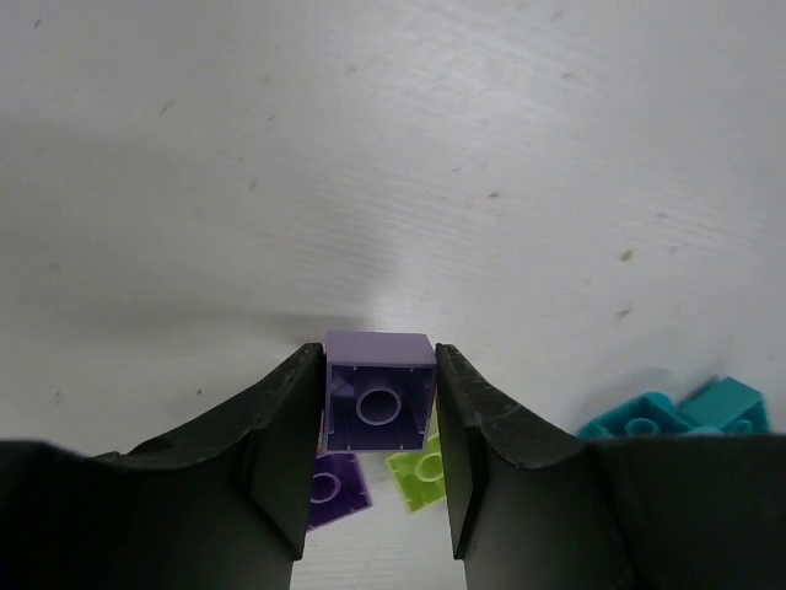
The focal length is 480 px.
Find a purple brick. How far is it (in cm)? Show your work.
Position in the image: (381, 374)
Endpoints: (379, 449), (381, 333)
Size in pixels = sqrt((381 - 379)**2 + (449 - 333)**2) = 116 px
Physical size ~ 3.4 cm
Depth = focal length * physical size / size in pixels = 480 * 3.4 / 116 = 14.1 cm
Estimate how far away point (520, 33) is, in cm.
15.9
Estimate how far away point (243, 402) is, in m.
0.097
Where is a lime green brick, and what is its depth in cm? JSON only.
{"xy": [419, 473], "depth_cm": 18.2}
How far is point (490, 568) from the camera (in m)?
0.071
